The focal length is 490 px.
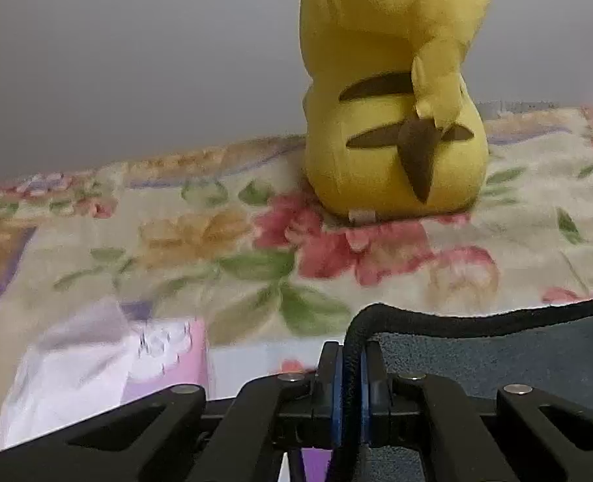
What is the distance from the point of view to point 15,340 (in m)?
0.411

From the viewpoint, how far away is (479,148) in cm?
55.6

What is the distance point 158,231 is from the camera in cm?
61.3

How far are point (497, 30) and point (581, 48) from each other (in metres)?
0.372

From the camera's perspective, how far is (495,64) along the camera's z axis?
4.932ft

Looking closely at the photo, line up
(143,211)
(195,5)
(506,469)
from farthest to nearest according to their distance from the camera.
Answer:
(195,5) → (143,211) → (506,469)

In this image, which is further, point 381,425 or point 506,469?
point 381,425

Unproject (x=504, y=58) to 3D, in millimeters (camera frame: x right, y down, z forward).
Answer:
(707, -640, 1493)

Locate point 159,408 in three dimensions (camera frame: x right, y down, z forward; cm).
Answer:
(-2.7, 3.2, 8.9)

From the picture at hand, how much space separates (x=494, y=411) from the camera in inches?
3.40

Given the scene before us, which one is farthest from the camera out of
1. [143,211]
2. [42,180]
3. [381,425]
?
[42,180]

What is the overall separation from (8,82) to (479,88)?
1.633 m

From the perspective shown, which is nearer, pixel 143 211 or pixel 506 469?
pixel 506 469

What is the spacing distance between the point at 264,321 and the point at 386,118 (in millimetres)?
258

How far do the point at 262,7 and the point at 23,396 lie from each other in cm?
138.3

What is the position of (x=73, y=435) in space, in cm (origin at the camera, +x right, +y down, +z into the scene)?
(-4.1, 3.4, 7.5)

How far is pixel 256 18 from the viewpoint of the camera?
4.508ft

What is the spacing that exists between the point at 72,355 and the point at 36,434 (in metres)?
0.061

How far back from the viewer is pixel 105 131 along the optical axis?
150.1cm

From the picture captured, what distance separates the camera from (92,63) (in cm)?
139.1

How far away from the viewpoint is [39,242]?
0.575m

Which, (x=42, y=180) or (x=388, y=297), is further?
(x=42, y=180)

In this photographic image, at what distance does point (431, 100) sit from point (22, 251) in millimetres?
525
